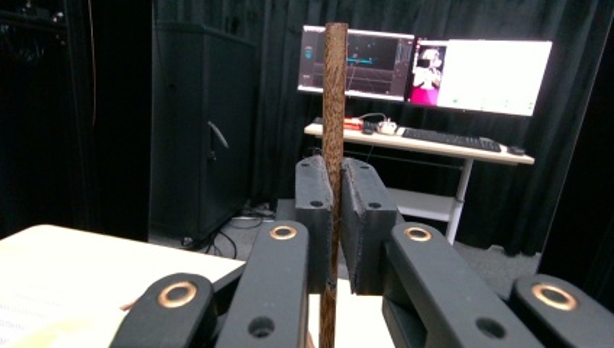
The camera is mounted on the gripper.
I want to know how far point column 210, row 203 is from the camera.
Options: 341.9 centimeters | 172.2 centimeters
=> 172.2 centimeters
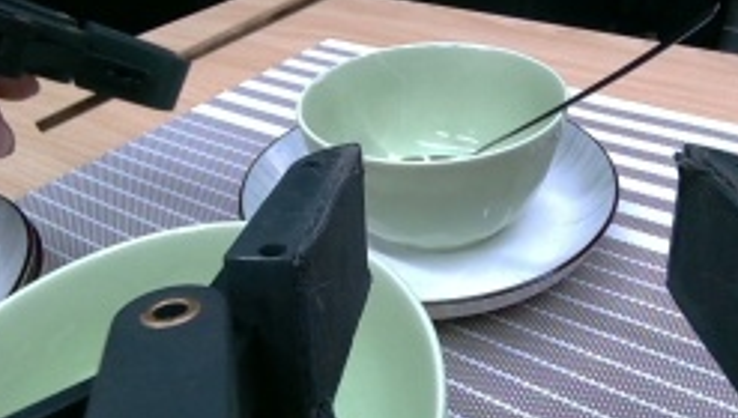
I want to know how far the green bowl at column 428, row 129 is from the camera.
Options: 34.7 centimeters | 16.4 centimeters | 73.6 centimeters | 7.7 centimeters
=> 34.7 centimeters
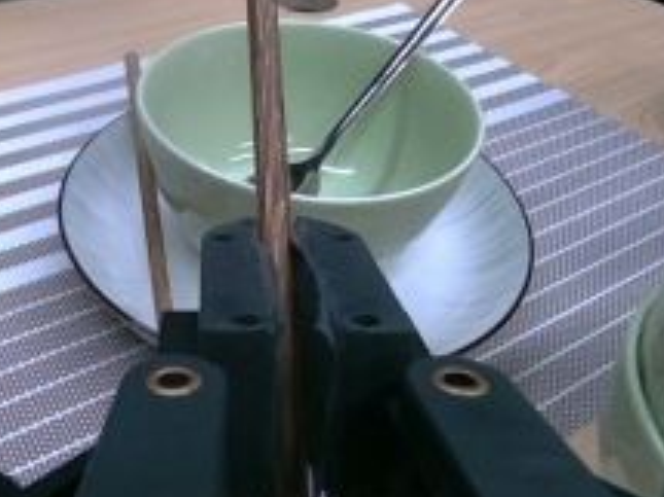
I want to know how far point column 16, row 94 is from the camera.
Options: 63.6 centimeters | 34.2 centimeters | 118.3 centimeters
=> 34.2 centimeters
